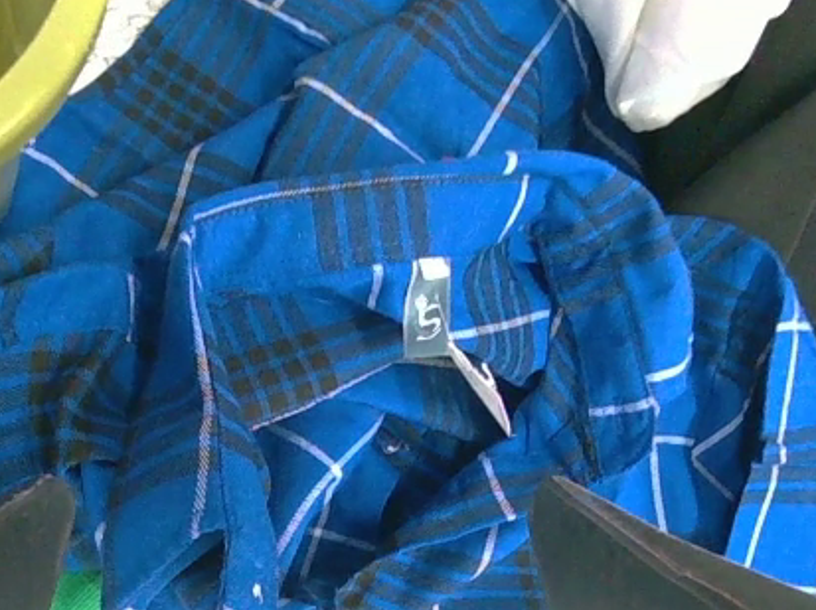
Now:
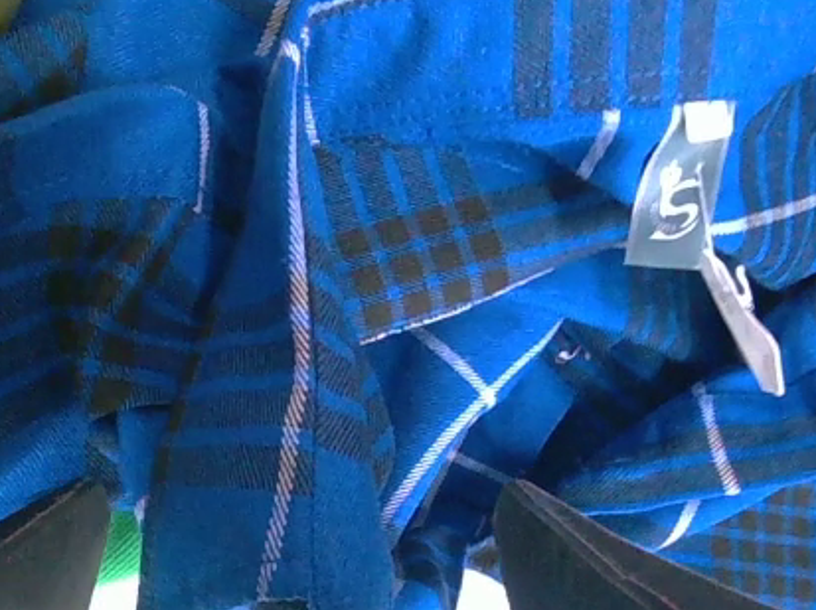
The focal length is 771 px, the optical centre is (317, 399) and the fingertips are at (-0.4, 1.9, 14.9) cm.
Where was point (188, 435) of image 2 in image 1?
[132, 471]
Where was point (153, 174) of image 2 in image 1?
[100, 316]
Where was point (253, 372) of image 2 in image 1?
[174, 420]
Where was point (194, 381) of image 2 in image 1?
[133, 444]
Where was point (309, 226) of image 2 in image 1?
[205, 331]
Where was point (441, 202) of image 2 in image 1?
[287, 335]
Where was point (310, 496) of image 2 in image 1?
[220, 472]
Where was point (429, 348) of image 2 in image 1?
[291, 441]
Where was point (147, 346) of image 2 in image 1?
[99, 424]
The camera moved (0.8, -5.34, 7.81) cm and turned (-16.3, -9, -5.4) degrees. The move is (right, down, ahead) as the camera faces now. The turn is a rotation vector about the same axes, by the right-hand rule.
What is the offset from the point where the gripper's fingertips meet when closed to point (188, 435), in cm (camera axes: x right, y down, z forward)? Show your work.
In image 1: (132, 471)
Lens distortion: small
Corrected for the turn = (132, 471) rotated by (16.3, 9, 5.4) degrees = (260, 238)
Shift in y = 238 − 435 = -197 px
Pixels from centre = 238 − 399 = -161 px
Depth = (focal length × move down − pixels from centre × move ahead) / shift = (771 × (-5.34) − (-161) × 7.81) / (-197) = (-4117.14 − (-1257.41)) / (-197) = -2859.73 / (-197) = 14.5 cm
Right of the camera = (x − centre x) × depth / focal length = (188 − 317) × 14.5 / 771 = -2.4 cm
Down from the camera = (y − centre y) × depth / focal length = (435 − 399) × 14.5 / 771 = 0.7 cm
From the fingertips = (right, down, depth) − fingertips = (-2.4, 0.7, 14.5) − (-0.4, 1.9, 14.9) = (-2.0, -1.2, -0.4) cm
Between the fingers? maybe
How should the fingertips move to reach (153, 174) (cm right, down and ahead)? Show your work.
In image 1: (100, 316)
Lens distortion: small
Corrected for the turn = (100, 316) rotated by (16.3, 9, 5.4) degrees = (235, 71)
Shift in y = 71 − 174 = -103 px
Pixels from centre = 71 − 399 = -328 px
Depth = (focal length × move down − pixels from centre × move ahead) / shift = (771 × (-5.34) − (-328) × 7.81) / (-103) = (-4117.14 − (-2561.68)) / (-103) = -1555.46 / (-103) = 15.1 cm
Right of the camera = (x − centre x) × depth / focal length = (153 − 317) × 15.1 / 771 = -3.2 cm
Down from the camera = (y − centre y) × depth / focal length = (174 − 399) × 15.1 / 771 = -4.4 cm
From the fingertips = (right, down, depth) − fingertips = (-3.2, -4.4, 15.1) − (-0.4, 1.9, 14.9) = (-2.8, -6.3, 0.2) cm
Between the fingers? no
